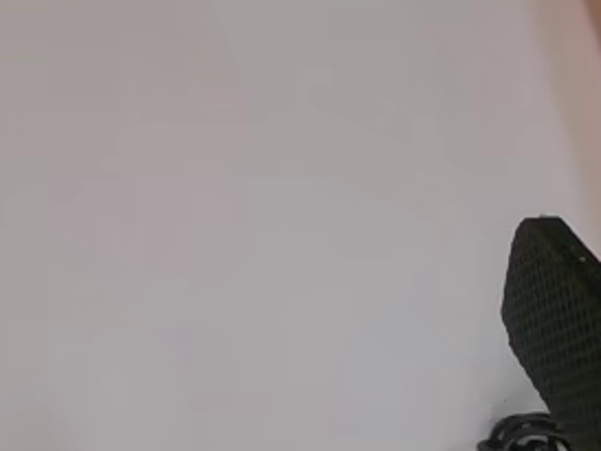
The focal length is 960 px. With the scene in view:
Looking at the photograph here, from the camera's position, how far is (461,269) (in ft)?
1.190

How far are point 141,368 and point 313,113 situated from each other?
0.117 meters

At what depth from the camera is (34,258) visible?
311 millimetres

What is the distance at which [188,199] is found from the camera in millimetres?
335

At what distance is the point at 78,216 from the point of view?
32.0 cm

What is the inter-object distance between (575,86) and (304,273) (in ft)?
0.475

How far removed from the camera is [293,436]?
0.322 m

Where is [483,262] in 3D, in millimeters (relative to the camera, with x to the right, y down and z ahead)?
(65, 13, 366)

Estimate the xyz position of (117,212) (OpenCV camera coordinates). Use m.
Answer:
(-0.063, -0.005, 0.326)

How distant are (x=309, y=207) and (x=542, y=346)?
20.9cm

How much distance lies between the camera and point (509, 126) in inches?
15.32

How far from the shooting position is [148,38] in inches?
13.78

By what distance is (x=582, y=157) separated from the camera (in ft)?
1.298

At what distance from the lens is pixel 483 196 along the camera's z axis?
0.375 meters

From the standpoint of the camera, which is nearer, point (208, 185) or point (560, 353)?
point (560, 353)

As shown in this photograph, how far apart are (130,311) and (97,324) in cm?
1.2

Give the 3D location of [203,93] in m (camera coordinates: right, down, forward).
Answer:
(-0.036, -0.048, 0.350)

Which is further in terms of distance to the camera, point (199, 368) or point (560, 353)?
point (199, 368)

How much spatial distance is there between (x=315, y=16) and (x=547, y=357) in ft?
0.835

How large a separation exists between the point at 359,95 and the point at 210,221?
8.0cm
